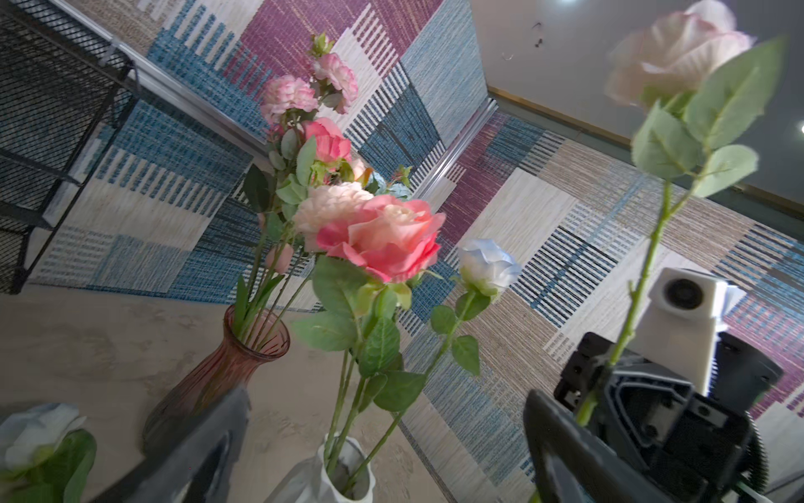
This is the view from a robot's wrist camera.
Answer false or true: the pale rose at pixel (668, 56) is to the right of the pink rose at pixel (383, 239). true
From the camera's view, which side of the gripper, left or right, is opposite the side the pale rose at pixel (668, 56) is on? left
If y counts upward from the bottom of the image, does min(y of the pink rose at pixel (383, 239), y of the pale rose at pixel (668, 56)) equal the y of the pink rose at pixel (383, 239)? yes
